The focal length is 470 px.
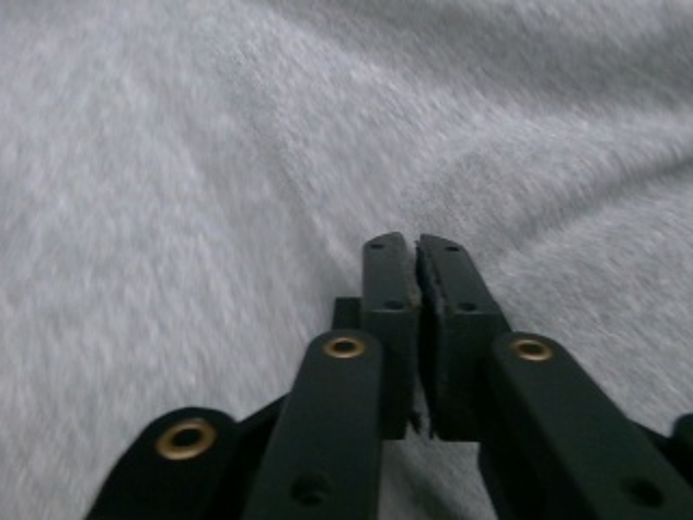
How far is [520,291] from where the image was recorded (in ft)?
0.32

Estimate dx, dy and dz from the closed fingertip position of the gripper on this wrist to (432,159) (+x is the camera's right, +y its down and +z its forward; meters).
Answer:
(0.007, -0.032, 0.007)

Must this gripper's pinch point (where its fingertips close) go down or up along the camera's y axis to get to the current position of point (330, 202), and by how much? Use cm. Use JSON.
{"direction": "up", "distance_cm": 2.0}

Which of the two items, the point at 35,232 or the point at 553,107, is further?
the point at 553,107

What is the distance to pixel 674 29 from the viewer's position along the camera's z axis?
0.13 m

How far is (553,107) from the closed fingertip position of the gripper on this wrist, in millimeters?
70

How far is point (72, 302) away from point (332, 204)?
0.189ft

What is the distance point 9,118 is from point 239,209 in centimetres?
10.2

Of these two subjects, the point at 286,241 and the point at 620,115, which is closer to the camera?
the point at 286,241

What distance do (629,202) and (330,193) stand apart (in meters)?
0.07

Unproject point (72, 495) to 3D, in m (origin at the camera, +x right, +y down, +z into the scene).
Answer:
(-0.059, 0.051, 0.104)

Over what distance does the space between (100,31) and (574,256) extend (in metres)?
0.17

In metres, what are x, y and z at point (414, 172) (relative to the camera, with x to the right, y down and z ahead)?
(0.017, -0.022, 0.116)

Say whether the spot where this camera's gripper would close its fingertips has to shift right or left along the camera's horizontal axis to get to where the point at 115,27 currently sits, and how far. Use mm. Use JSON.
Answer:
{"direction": "left", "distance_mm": 96}

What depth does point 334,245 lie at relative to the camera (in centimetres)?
10.4

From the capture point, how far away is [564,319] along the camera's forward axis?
0.312 feet

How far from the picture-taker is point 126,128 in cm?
12.1

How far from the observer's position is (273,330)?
0.10 m

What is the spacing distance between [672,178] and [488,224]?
0.178ft

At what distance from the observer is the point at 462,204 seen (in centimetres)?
10.9

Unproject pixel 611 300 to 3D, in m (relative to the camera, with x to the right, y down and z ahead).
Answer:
(0.056, 0.008, 0.096)

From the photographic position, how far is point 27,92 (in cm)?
16.0

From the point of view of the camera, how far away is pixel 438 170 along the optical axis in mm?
116

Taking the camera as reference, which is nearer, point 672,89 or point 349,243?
point 349,243

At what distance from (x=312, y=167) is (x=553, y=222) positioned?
0.06m
